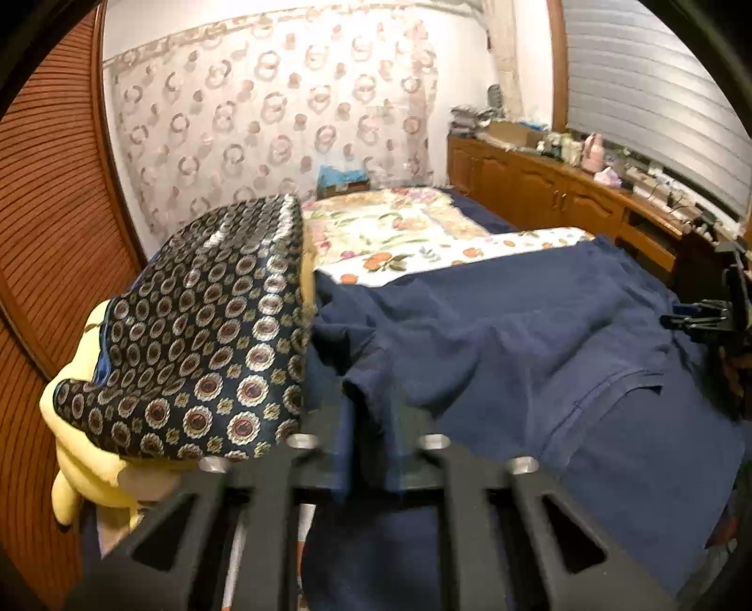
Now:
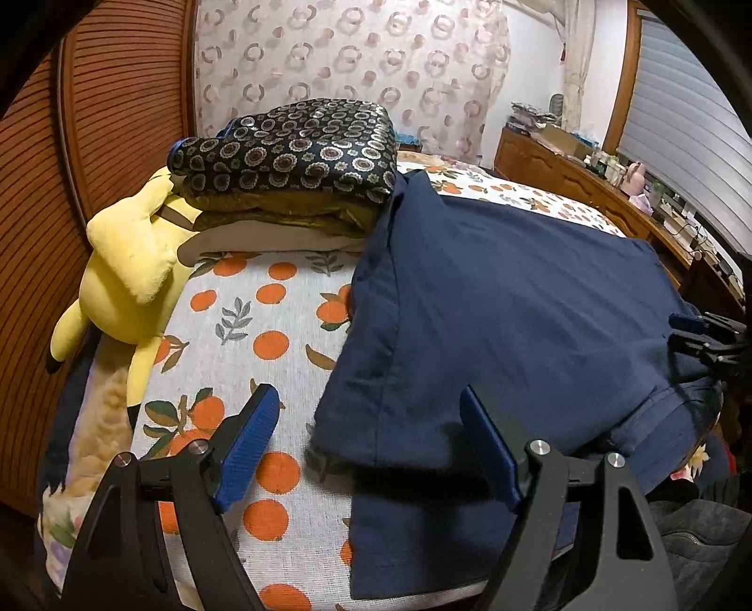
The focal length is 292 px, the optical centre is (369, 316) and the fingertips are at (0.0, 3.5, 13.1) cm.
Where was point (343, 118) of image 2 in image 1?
[222, 279]
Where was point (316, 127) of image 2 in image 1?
[190, 310]
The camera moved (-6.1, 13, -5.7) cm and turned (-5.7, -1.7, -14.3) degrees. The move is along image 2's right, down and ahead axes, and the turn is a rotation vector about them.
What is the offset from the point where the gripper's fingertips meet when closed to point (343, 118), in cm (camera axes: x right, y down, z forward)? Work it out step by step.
In image 1: (222, 279)
Lens distortion: too large to triangulate
Estimated depth ≈ 24.3 cm
Right of the camera ≈ -2.6 cm
Down from the camera ≈ -19.8 cm
Offset = (right, down, depth) - fingertips = (-2.6, -19.8, 24.3) - (0.0, 3.5, 13.1) = (-2.6, -23.3, 11.2) cm
If I closed now, would that point be between the fingertips? no
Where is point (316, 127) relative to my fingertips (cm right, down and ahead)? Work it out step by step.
In image 1: (190, 310)
Lens distortion: too large to triangulate
Estimated depth ≈ 23.6 cm
Right of the camera ≈ -5.1 cm
Down from the camera ≈ -18.3 cm
Offset = (right, down, depth) - fingertips = (-5.1, -18.3, 23.6) - (0.0, 3.5, 13.1) = (-5.1, -21.8, 10.5) cm
If I closed now, would that point be between the fingertips? no
